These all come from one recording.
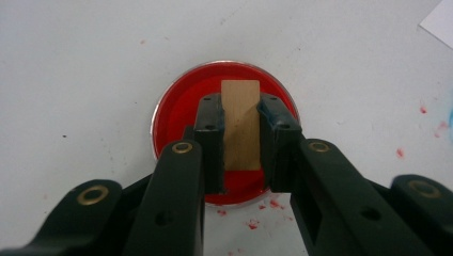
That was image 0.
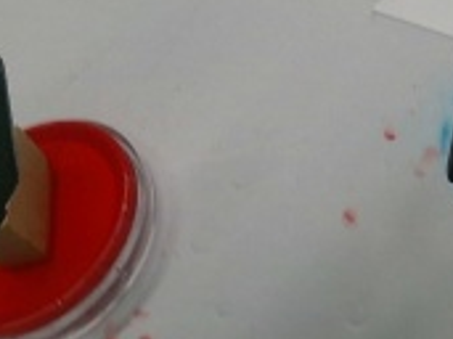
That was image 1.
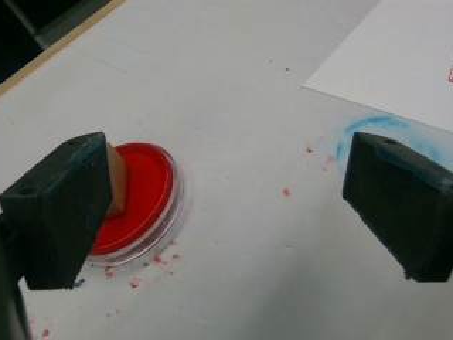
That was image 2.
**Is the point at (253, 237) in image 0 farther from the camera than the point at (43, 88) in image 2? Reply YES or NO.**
NO

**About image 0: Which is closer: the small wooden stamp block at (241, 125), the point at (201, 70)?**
the small wooden stamp block at (241, 125)

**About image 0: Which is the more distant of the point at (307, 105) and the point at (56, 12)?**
the point at (56, 12)

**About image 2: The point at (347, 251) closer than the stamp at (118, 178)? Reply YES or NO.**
YES

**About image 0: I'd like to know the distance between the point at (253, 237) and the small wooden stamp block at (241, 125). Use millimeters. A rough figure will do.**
approximately 65 millimeters

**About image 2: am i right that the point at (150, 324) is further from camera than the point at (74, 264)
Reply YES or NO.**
YES

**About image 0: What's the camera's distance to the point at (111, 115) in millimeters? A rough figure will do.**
approximately 142 millimeters

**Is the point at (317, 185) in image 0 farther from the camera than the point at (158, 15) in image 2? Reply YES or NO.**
NO

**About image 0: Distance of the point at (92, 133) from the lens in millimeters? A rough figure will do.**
approximately 140 millimeters

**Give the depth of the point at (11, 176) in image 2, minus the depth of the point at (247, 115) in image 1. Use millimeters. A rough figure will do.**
50 millimeters

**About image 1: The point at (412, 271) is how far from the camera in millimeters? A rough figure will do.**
approximately 151 millimeters

